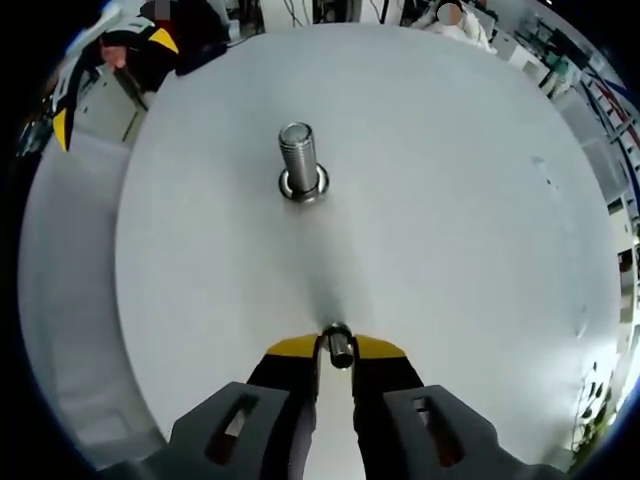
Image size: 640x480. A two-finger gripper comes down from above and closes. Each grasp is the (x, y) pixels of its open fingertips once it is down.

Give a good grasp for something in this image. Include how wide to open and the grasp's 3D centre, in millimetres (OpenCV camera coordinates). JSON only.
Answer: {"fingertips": [[256, 176], [346, 158]], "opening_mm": 59, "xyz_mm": [-16, -50, 127]}

